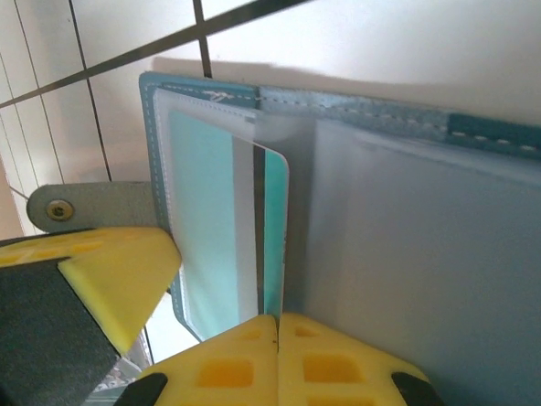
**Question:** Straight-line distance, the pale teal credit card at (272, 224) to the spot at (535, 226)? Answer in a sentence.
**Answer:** The estimated distance from the spot at (535, 226) to the pale teal credit card at (272, 224) is 5.2 centimetres.

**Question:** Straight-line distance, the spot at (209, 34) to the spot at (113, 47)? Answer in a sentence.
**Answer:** The estimated distance from the spot at (113, 47) to the spot at (209, 34) is 6.5 centimetres.

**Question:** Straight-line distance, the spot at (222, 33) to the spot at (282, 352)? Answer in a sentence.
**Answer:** The estimated distance from the spot at (282, 352) to the spot at (222, 33) is 7.7 centimetres.

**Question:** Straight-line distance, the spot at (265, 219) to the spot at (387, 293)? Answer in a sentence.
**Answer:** The estimated distance from the spot at (387, 293) to the spot at (265, 219) is 3.3 centimetres.

